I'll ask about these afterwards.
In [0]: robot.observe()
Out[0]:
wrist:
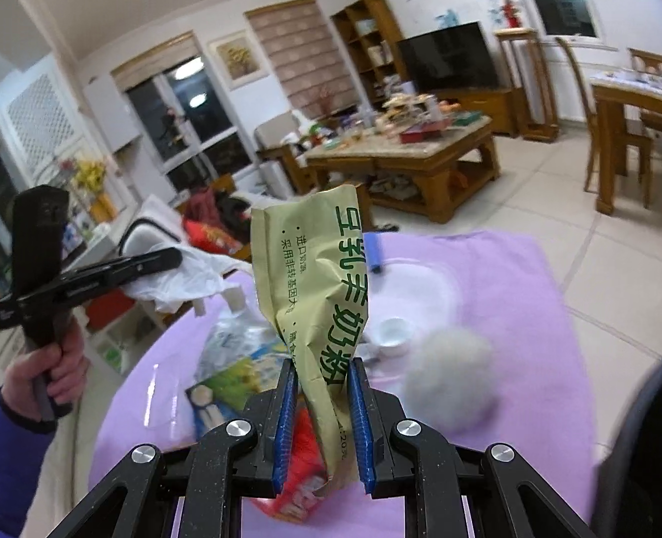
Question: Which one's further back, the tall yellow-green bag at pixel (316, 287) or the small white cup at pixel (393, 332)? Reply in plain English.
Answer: Looking at the tall yellow-green bag at pixel (316, 287) and the small white cup at pixel (393, 332), the one further back is the small white cup.

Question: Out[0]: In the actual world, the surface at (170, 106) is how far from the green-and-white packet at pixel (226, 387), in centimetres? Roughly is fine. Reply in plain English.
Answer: The segment joining the surface at (170, 106) and the green-and-white packet at pixel (226, 387) has a length of 370 centimetres.

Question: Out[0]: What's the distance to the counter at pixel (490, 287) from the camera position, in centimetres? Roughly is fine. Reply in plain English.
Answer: Measured from the camera, the counter at pixel (490, 287) is 29 centimetres away.

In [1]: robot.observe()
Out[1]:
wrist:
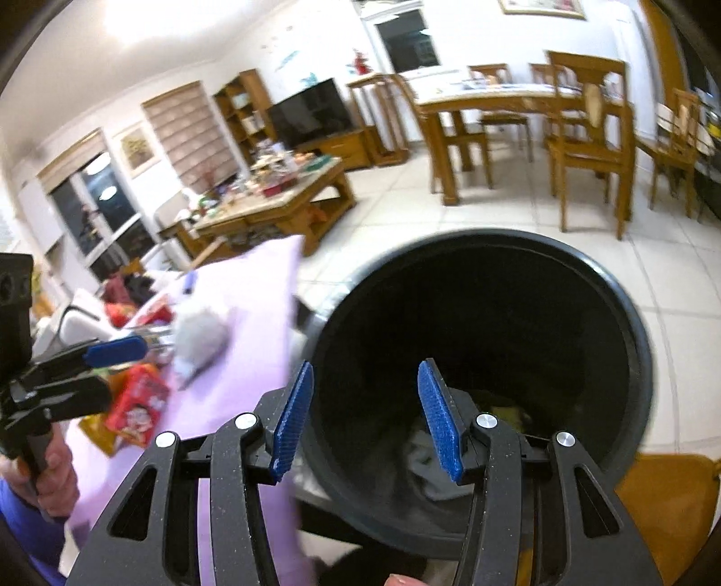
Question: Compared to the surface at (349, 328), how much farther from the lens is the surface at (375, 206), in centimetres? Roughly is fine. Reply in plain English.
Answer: The camera's distance to the surface at (375, 206) is greater than its distance to the surface at (349, 328) by 191 centimetres.

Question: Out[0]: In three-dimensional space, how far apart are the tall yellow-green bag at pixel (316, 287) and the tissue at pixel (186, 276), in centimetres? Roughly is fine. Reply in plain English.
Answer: As the crow flies, the tall yellow-green bag at pixel (316, 287) to the tissue at pixel (186, 276) is 14 centimetres.

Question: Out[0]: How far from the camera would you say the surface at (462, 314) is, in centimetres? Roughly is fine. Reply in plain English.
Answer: The z-distance from the camera to the surface at (462, 314) is 28 centimetres.

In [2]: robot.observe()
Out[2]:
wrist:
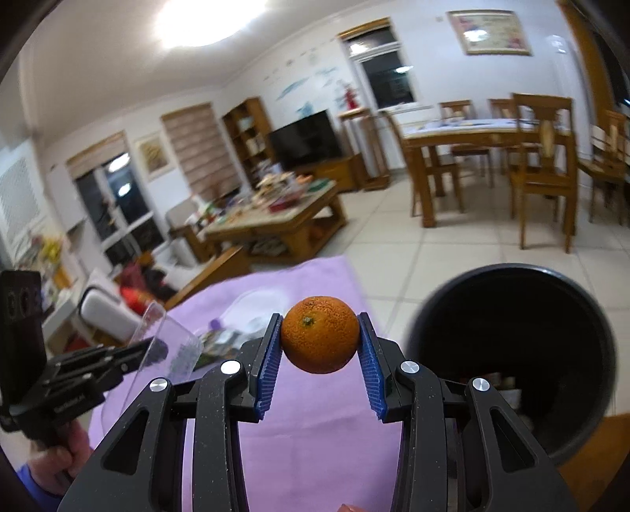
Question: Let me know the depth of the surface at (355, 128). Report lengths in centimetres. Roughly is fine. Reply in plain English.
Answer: Seen from the camera, the surface at (355, 128) lies at a depth of 295 centimetres.

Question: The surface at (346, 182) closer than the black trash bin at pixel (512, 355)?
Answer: no

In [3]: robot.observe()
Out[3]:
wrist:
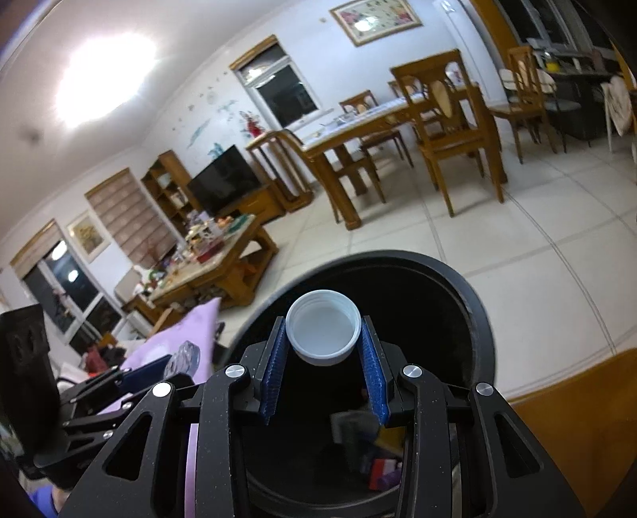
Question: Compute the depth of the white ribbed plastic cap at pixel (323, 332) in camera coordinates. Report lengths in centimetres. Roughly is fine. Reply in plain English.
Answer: The image puts the white ribbed plastic cap at pixel (323, 332) at a depth of 12 centimetres.

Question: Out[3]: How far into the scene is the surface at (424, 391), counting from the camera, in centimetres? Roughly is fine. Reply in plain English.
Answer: Measured from the camera, the surface at (424, 391) is 7 centimetres away.

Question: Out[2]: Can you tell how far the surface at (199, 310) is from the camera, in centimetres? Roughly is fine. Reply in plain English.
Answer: The surface at (199, 310) appears at a camera distance of 47 centimetres.

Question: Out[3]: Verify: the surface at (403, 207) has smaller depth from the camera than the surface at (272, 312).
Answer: no

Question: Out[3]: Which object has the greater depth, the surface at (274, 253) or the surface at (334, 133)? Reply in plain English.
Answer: For the surface at (274, 253) versus the surface at (334, 133), the deeper object is the surface at (274, 253).

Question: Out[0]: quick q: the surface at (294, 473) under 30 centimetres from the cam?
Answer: yes

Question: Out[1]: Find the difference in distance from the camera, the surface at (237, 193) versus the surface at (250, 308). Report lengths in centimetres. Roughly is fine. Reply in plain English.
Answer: The distance from the camera to the surface at (237, 193) exceeds that to the surface at (250, 308) by 195 centimetres.

